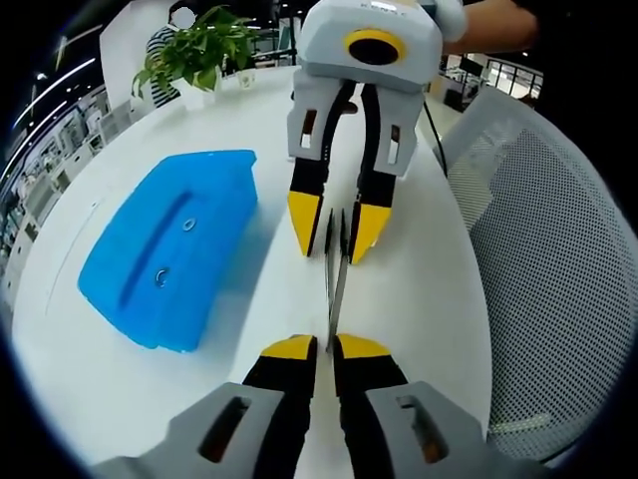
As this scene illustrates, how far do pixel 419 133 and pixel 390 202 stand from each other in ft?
1.002

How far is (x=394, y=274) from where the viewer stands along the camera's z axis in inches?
6.03

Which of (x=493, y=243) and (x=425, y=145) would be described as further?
(x=425, y=145)

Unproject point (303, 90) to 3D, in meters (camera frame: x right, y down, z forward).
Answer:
(-0.012, -0.095, 0.109)

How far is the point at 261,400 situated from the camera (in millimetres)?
49

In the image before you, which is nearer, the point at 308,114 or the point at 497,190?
the point at 308,114

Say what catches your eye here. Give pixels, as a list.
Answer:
- grey mesh chair (548, 249)

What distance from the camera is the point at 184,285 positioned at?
9.9 centimetres

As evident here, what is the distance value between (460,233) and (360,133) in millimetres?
225

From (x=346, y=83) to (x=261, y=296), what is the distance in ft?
0.511

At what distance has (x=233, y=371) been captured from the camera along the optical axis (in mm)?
106

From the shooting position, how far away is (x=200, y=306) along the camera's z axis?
11.8 centimetres

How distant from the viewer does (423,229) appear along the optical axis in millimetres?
183

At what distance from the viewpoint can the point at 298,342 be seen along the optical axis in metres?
0.099

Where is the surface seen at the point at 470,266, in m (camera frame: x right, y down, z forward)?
(0.133, 0.024, 0.156)

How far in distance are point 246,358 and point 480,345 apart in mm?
170

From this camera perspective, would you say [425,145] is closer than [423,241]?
No

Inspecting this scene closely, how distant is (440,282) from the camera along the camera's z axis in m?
0.148
